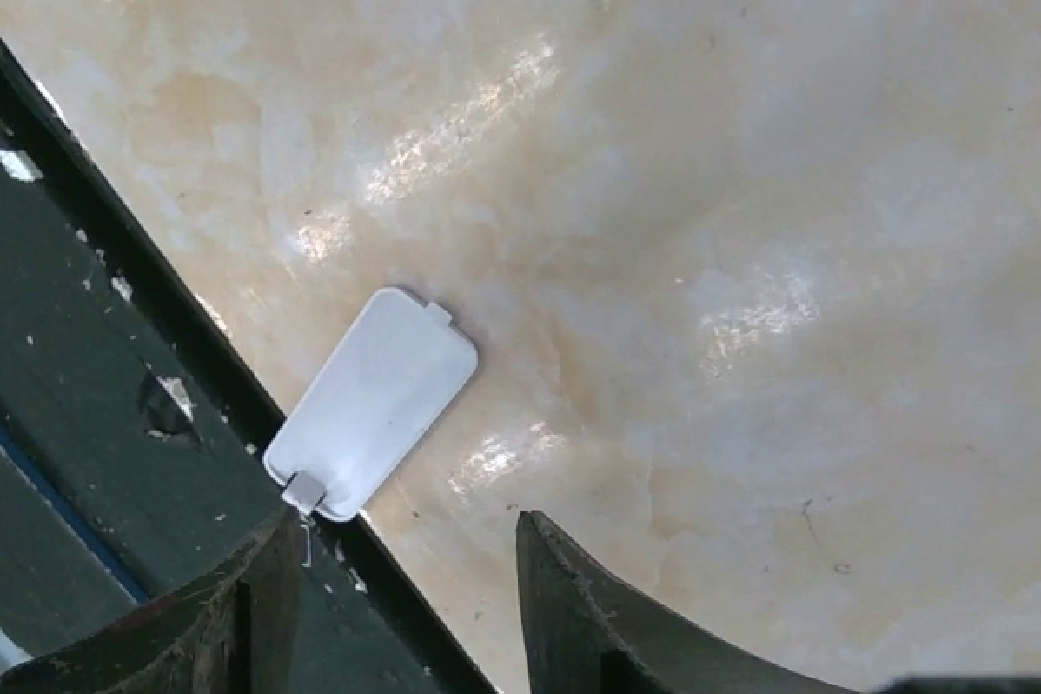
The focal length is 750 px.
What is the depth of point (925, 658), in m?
0.17
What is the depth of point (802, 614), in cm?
17.5
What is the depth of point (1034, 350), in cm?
14.0
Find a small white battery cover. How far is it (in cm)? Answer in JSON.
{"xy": [372, 404], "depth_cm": 17.4}
